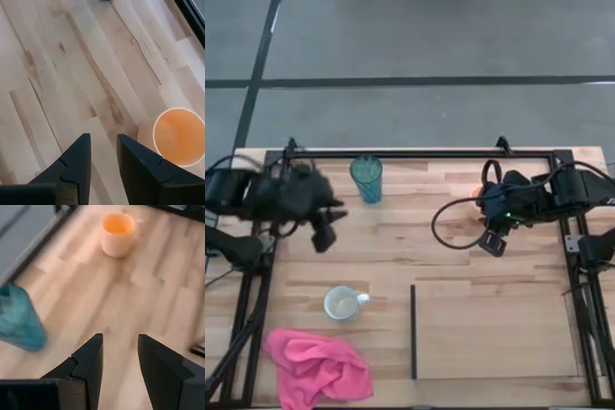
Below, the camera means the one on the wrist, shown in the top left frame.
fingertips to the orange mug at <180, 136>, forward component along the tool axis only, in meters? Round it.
0.21 m.
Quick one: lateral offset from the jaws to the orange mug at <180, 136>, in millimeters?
Right 148 mm.
